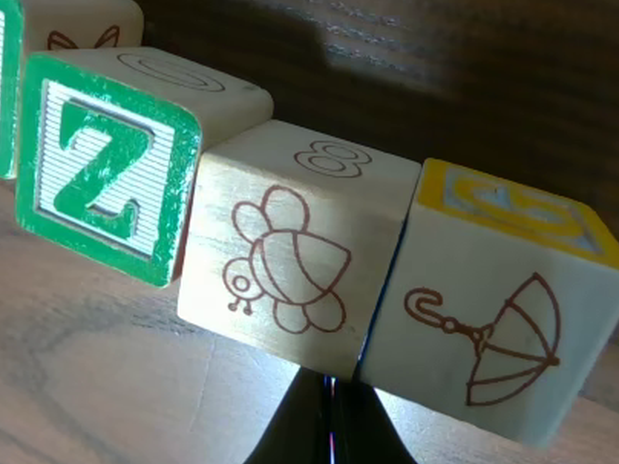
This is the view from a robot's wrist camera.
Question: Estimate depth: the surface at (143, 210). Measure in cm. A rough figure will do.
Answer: 8 centimetres

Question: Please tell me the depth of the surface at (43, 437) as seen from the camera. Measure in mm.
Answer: 152 millimetres

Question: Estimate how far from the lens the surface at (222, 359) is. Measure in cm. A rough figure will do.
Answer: 12 centimetres

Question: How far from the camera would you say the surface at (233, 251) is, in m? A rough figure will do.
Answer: 0.07 metres

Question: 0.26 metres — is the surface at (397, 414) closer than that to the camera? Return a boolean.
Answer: true

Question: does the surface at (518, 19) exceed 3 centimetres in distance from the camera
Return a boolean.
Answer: true

